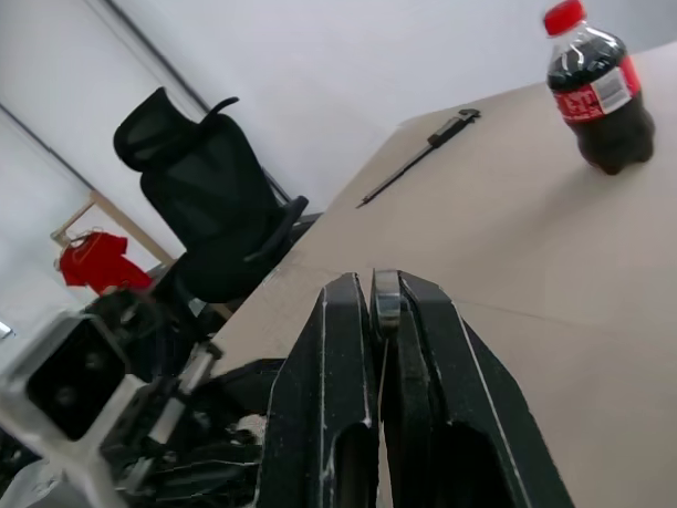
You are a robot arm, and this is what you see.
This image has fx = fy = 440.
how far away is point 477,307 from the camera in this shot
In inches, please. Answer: 14.8 in.
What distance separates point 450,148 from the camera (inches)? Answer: 24.8 in.
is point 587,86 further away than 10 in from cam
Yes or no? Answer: Yes.
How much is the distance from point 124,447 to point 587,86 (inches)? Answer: 15.3 in.
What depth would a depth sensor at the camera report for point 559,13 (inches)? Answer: 13.0 in.
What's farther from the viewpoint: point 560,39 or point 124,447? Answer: Point 560,39.
